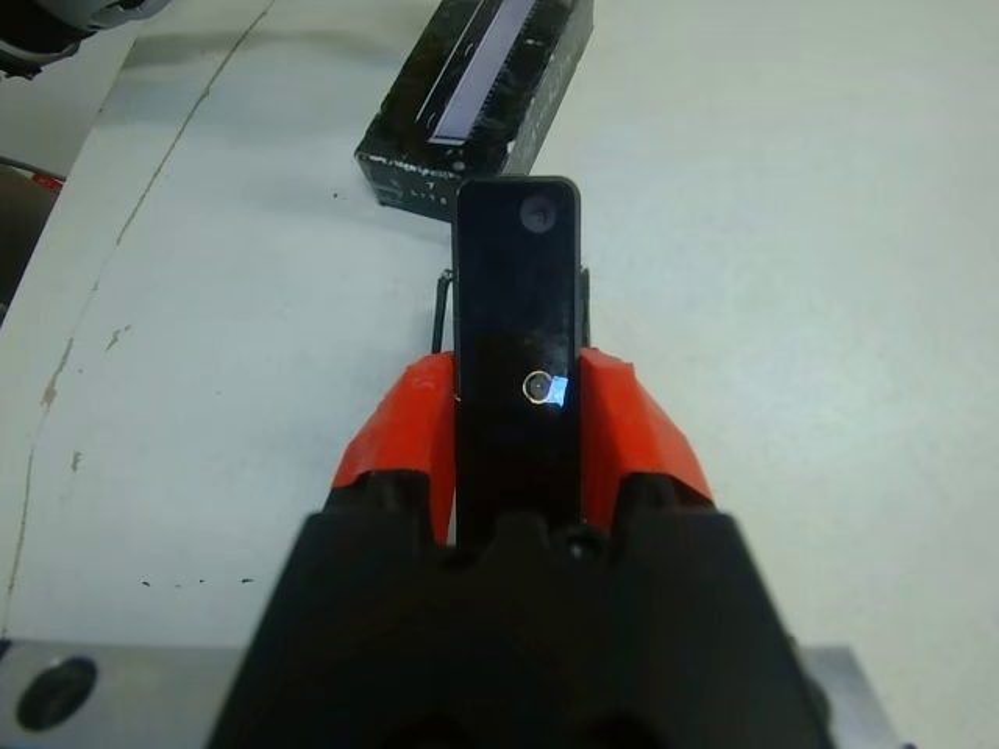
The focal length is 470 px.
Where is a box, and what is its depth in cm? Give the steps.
Position in the image: (470, 108)
Edges: (407, 59), (546, 134)
Size in the image = sqrt((546 - 407)**2 + (134 - 59)**2) = 158 px
Actual size ~ 5.8 cm
Depth = focal length * actual size / size in the image = 470 * 5.8 / 158 = 17.3 cm
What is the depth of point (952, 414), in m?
0.141
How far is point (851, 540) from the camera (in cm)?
13.3
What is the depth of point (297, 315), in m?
0.173
